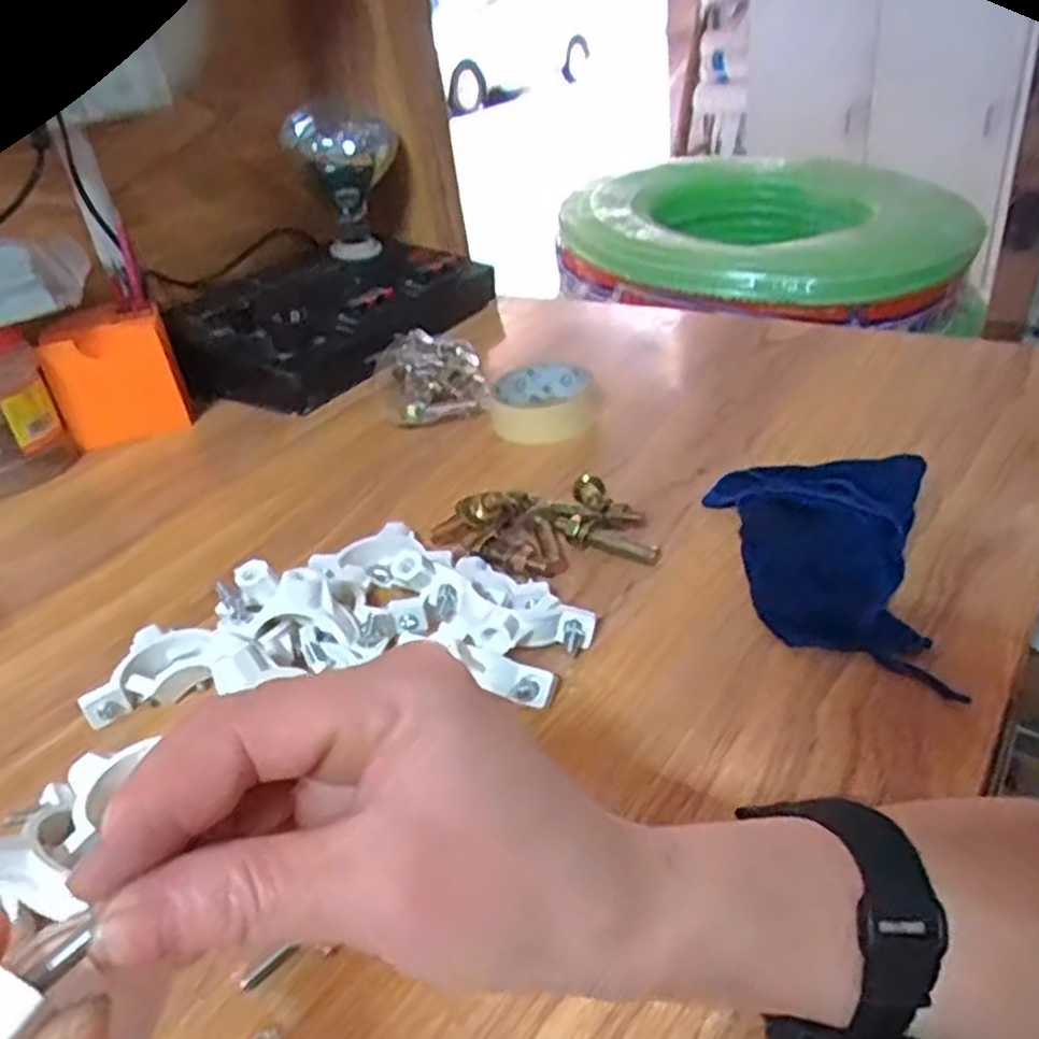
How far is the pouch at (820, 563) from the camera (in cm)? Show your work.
Edge pixels: (707, 493), (969, 701)
Actual size ≈ 18.3 cm
Apparent size = √((969 - 707)² + (701 - 493)²) = 335 px
Focal length ≈ 830 px
Depth = focal length × actual size / apparent size = 830 × 18.3 / 335 = 45.3 cm
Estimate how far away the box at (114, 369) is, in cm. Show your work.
Edge pixels: (91, 308), (139, 441)
Actual size ≈ 12.4 cm
Apparent size = √((139 - 91)² + (441 - 308)²) = 141 px
Depth = focal length × actual size / apparent size = 830 × 12.4 / 141 = 73.0 cm
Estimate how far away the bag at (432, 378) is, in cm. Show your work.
Edge pixels: (375, 375), (485, 376)
Actual size ≈ 9.7 cm
Apparent size = √((485 - 375)² + (376 - 375)²) = 110 px
Depth = focal length × actual size / apparent size = 830 × 9.7 / 110 = 73.2 cm
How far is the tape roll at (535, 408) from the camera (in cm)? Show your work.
Edge pixels: (487, 403), (596, 403)
Actual size ≈ 8.6 cm
Apparent size = 596 - 487 = 109 px
Depth = focal length × actual size / apparent size = 830 × 8.6 / 109 = 65.5 cm
